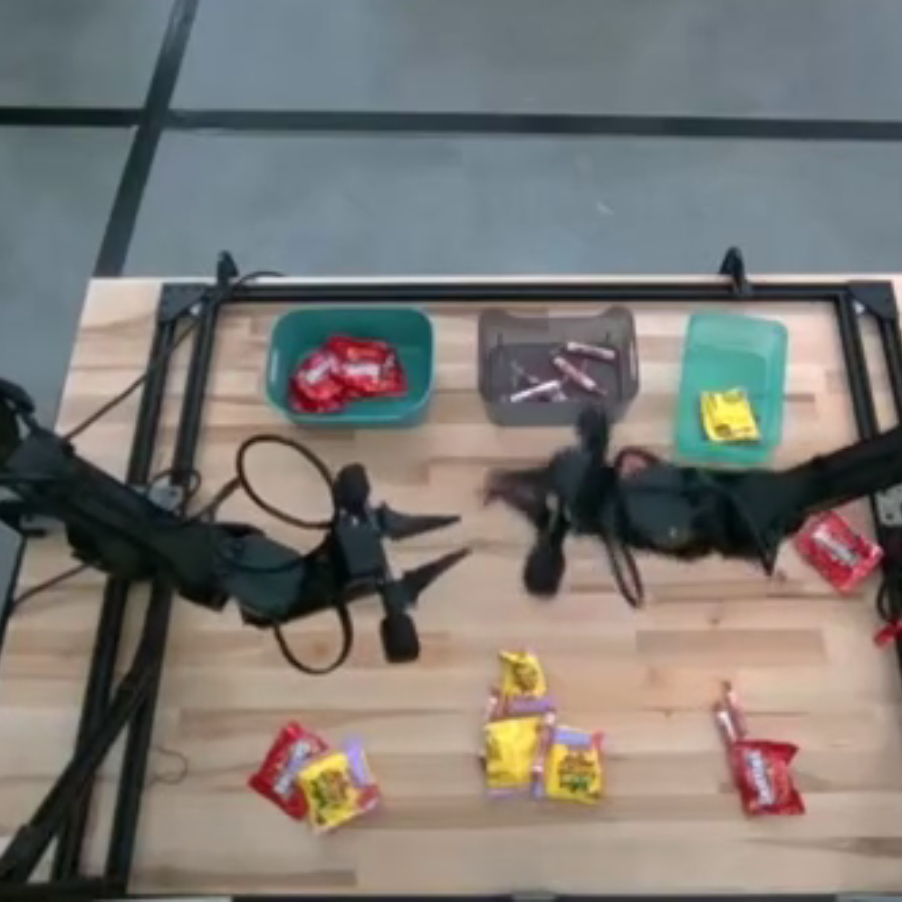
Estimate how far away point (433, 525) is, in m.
0.842
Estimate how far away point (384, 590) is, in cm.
81.7
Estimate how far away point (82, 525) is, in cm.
86.0
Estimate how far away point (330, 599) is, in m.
0.792
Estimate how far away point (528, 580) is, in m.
0.783
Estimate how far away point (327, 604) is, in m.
0.802
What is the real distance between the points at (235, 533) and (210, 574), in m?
0.042
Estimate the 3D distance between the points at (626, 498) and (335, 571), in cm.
27.3
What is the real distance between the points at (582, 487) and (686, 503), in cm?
9.0
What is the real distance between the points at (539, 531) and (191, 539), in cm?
31.7
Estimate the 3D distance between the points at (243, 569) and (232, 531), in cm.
10.3
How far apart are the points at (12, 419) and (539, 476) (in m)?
0.468
